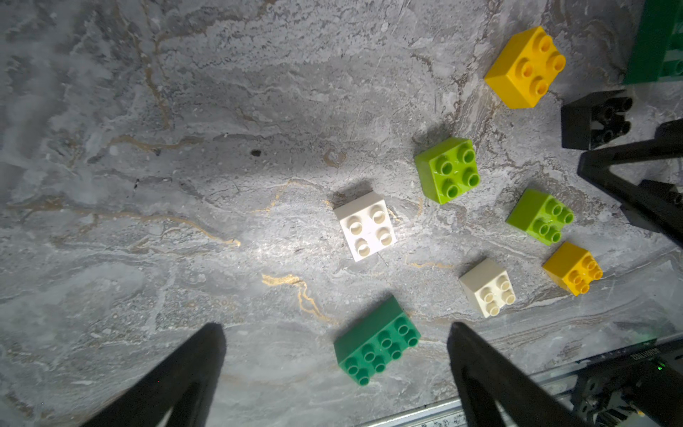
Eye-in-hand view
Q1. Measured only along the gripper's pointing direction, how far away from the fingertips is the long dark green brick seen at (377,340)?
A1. 0.060 metres

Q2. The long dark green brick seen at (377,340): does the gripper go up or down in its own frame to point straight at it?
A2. Down

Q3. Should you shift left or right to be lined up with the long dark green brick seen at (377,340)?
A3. Right

